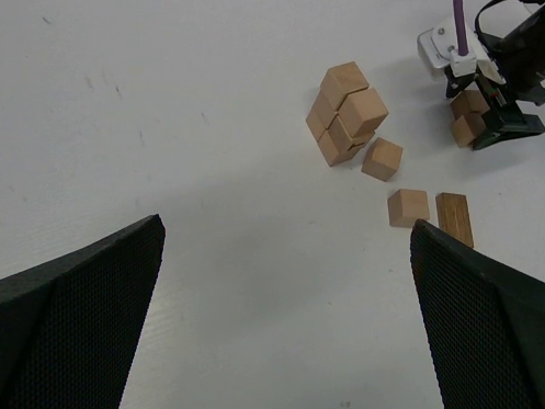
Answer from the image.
**Question:** You're trying to reach the tower. Move left or right? Reply in plain English.
**Answer:** To reach the tower, the hand has to go right.

**Question:** gap between jaw tips and the wood blocks? (Unit: m) A rough figure will do. Reply in plain English.
**Answer:** Measured at the fingertips, my distance to the wood blocks is 0.30 m.

**Question:** How much approach distance remains between the fingertips and the tower? (Unit: m) A rough figure will do. Reply in plain English.
**Answer:** The along-axis distance from the fingertips to the tower works out to 0.22 m.

